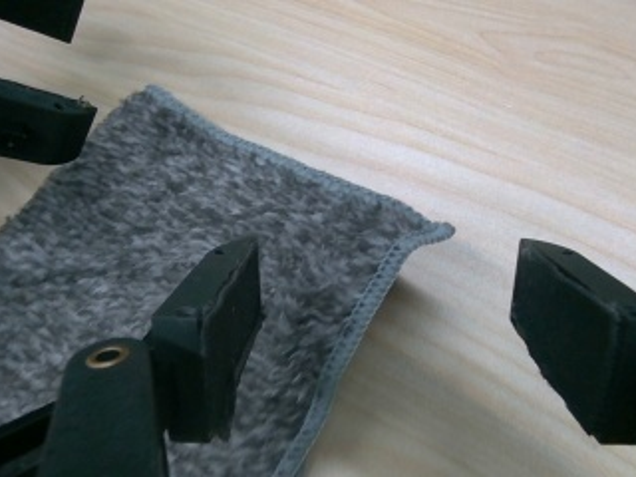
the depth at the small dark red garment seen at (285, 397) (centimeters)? small dark red garment not visible
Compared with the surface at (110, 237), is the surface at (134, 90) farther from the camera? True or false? true
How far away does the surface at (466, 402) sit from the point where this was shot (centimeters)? 12.8
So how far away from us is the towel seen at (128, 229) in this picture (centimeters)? 16.9
